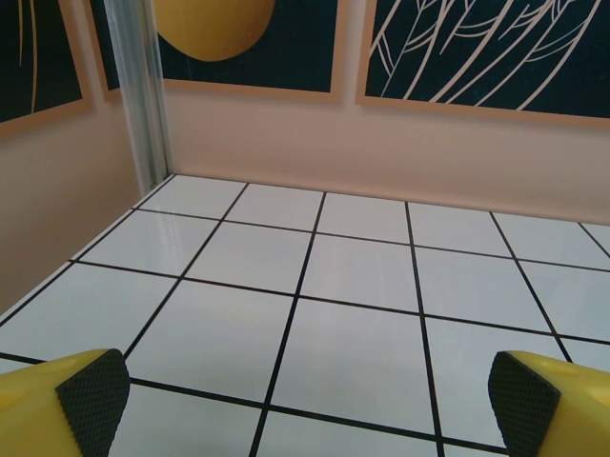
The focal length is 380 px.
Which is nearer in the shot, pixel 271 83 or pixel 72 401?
pixel 72 401

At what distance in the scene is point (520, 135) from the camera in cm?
43.7

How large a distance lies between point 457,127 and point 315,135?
0.565 ft

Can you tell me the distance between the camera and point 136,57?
1.444 ft

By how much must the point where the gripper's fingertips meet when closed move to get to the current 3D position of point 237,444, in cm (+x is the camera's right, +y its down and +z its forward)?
(-3.7, 8.1, 10.8)

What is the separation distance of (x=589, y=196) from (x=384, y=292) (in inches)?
12.94

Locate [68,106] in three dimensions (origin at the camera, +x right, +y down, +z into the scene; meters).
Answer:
(-0.235, -0.125, 0.374)

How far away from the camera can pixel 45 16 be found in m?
0.337

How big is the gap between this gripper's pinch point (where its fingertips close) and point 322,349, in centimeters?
17.4

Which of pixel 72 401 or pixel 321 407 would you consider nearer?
pixel 72 401

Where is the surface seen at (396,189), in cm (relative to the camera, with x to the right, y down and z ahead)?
(12.2, -5.4, 49.7)

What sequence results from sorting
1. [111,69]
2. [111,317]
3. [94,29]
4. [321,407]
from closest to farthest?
1. [321,407]
2. [111,317]
3. [94,29]
4. [111,69]

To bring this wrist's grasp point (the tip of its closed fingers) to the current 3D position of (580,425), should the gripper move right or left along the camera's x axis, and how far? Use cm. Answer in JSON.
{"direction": "right", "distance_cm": 4.6}

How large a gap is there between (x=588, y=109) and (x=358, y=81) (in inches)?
10.05

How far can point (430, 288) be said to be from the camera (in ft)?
1.056

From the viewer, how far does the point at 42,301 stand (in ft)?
0.938

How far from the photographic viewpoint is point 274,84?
0.458 meters

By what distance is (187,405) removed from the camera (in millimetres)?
219

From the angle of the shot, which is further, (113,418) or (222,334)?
(222,334)

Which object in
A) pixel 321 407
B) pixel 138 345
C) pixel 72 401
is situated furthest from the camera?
pixel 138 345

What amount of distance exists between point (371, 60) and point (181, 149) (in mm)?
274

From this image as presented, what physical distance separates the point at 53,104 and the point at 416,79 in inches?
14.87

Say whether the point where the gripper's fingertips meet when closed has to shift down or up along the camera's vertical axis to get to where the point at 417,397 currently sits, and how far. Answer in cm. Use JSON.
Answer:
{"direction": "down", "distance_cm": 6.9}

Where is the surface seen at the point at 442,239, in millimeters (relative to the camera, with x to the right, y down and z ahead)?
(145, 9, 391)

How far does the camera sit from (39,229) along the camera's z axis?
13.29 inches

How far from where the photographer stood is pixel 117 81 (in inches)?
17.37

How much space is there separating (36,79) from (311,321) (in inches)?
12.75
